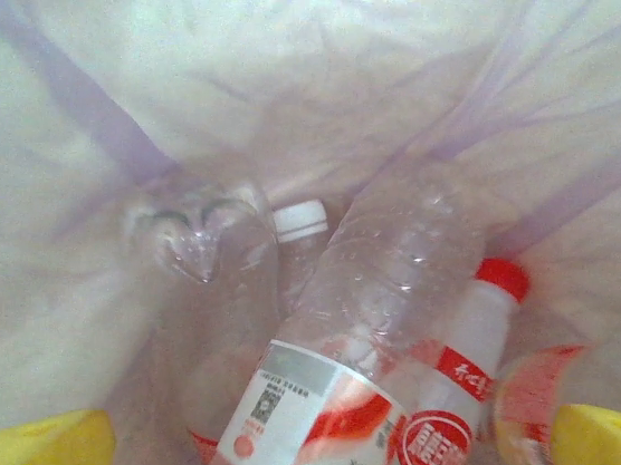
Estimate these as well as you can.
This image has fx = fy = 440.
How far sideways must you move the gripper to be aligned with the pink bag @ <297, 90> in cm? 1.3 left
Robot self-check: advance 9.6 cm in gripper direction; still short of the red-and-white-labelled bottle @ <330, 428>? Return a boolean. False
Is the robot's tool lined up with the red-and-white-labelled bottle @ <330, 428>, allowing 2 cm of error? Return a boolean. False
Teleop check — nudging the hand 30 cm forward, would it still be short of the pink bag @ <297, 90>? Return a boolean. False
